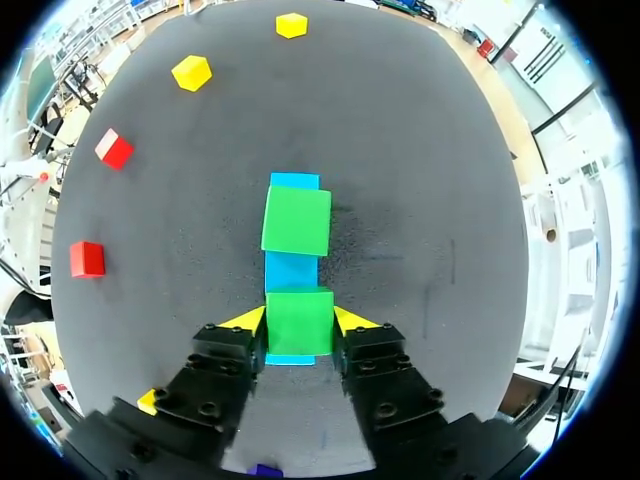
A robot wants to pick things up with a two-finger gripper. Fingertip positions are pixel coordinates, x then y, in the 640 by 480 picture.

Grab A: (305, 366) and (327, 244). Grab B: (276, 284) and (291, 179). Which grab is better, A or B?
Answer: B

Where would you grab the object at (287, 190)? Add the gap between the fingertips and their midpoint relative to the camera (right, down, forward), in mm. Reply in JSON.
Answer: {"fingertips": [[251, 226], [341, 236]], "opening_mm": 53, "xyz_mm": [-6, -1, 122]}

